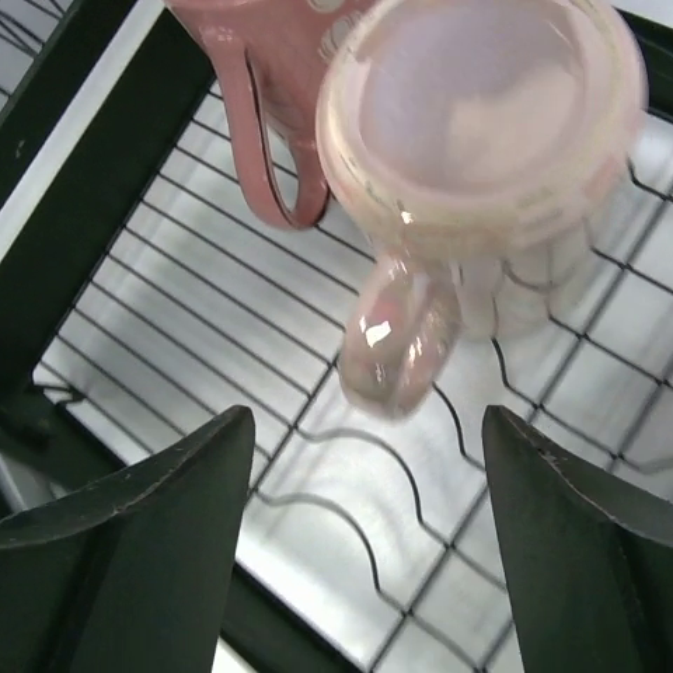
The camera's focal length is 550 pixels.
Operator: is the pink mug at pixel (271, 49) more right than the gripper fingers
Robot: No.
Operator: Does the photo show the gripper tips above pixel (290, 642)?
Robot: Yes.
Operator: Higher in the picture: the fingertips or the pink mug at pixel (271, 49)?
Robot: The pink mug at pixel (271, 49).
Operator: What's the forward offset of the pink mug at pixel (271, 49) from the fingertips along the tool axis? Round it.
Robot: ~11 cm.
